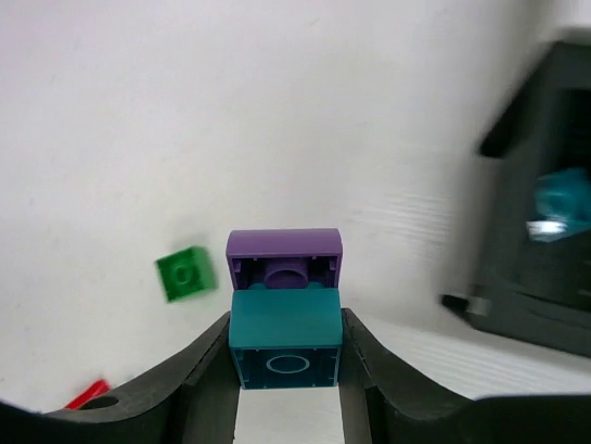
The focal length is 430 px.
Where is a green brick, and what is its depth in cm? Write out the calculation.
Pixel: (187, 274)
Endpoints: (162, 280), (211, 265)
Apparent span = sqrt((211 - 162)**2 + (280 - 265)**2) = 51 px
Actual span ~ 3.5 cm
Distance from the camera = focal length * actual span / apparent span = 430 * 3.5 / 51 = 29.5 cm
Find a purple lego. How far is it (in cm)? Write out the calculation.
Pixel: (278, 259)
Endpoints: (228, 260), (341, 258)
Apparent span = sqrt((341 - 228)**2 + (260 - 258)**2) = 113 px
Actual span ~ 3.3 cm
Distance from the camera = focal length * actual span / apparent span = 430 * 3.3 / 113 = 12.6 cm
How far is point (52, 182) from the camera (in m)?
0.339
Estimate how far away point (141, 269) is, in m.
0.322
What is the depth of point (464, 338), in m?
0.276
